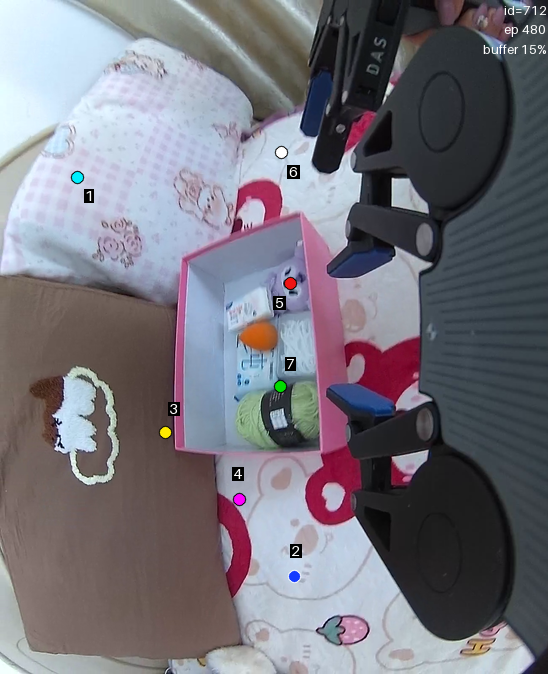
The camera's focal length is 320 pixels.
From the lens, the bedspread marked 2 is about 355 millimetres away.
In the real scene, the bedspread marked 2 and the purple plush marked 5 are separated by 432 millimetres, point to point.
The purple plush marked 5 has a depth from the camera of 439 millimetres.
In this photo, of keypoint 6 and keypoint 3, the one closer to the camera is keypoint 3.
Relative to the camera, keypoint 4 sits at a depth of 437 millimetres.
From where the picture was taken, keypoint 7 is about 423 millimetres away.
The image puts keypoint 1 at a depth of 371 millimetres.
